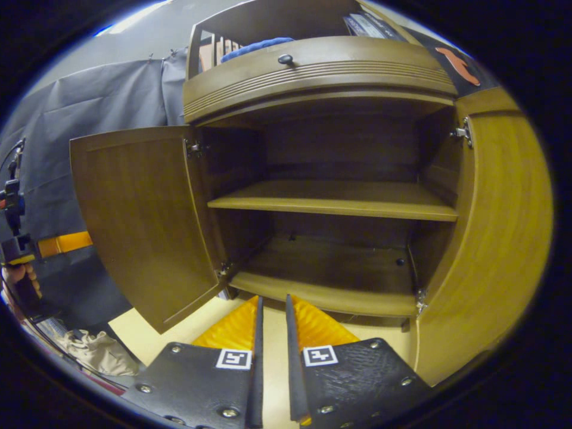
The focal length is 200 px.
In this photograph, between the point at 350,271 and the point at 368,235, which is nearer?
the point at 350,271

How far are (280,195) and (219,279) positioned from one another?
0.963 ft

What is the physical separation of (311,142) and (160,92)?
70.4 centimetres

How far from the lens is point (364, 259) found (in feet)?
1.824

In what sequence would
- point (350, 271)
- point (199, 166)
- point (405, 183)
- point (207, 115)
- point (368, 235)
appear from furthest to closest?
1. point (368, 235)
2. point (350, 271)
3. point (405, 183)
4. point (199, 166)
5. point (207, 115)

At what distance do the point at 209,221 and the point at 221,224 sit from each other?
0.150ft

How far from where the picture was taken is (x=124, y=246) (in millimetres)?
223

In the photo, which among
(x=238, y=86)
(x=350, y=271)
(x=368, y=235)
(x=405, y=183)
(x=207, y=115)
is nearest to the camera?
(x=238, y=86)

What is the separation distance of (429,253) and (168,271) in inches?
21.99

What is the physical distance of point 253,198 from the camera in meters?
0.393

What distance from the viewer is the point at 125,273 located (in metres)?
0.221

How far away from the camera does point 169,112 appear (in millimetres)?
564

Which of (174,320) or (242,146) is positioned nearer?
(174,320)

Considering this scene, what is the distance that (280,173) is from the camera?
0.568m

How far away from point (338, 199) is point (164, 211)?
12.58 inches

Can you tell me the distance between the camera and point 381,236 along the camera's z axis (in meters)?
0.589

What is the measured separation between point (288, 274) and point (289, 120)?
498 mm

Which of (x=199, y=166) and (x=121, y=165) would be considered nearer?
(x=121, y=165)

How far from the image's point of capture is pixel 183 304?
1.107ft

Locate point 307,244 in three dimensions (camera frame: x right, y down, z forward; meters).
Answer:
(0.079, 0.121, 0.672)

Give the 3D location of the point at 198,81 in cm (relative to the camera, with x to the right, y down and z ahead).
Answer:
(-17.4, -32.3, 27.6)

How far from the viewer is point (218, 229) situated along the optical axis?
43.6 centimetres

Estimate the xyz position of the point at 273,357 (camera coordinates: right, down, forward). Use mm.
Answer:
(-18, 382, 330)
